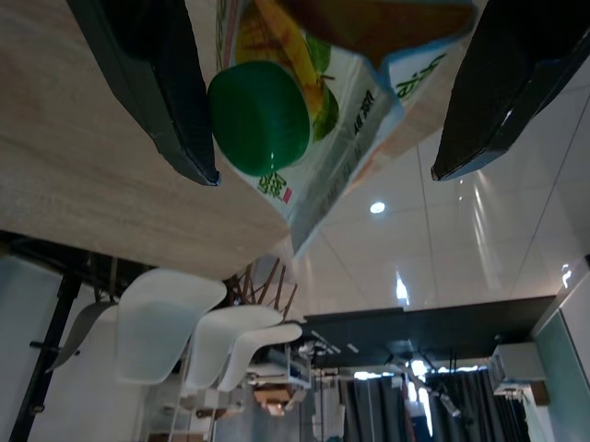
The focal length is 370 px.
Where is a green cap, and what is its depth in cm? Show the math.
Location: (256, 101)
Opposite edges: (239, 64), (278, 169)
Span in the image = √((278 - 239)² + (169 - 64)²) = 112 px
Physical span ≈ 2.7 cm
Depth = focal length · physical span / span in the image = 370 · 2.7 / 112 = 8.9 cm
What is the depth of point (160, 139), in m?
0.083
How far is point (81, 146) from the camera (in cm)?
42.7
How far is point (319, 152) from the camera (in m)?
0.105
